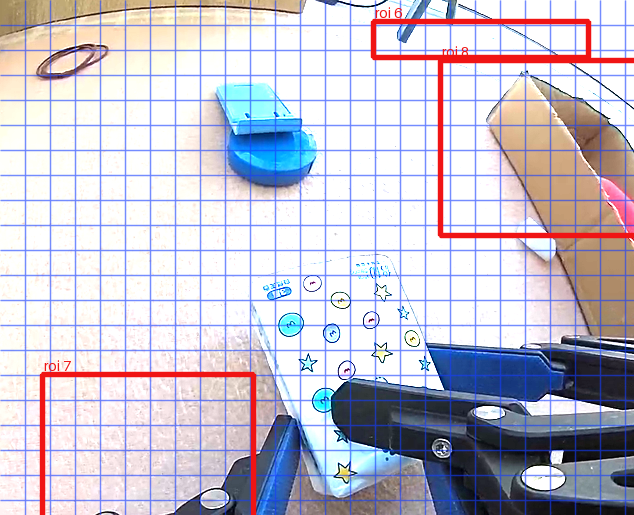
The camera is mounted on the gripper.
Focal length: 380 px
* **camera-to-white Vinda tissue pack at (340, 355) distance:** 12 cm
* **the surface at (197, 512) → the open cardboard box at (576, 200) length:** 28 cm
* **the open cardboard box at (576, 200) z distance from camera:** 23 cm
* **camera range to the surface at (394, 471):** 11 cm
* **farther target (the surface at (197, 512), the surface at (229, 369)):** the surface at (229, 369)
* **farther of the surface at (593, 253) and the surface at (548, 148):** the surface at (548, 148)
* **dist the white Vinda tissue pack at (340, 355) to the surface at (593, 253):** 21 cm
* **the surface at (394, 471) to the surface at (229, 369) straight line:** 8 cm
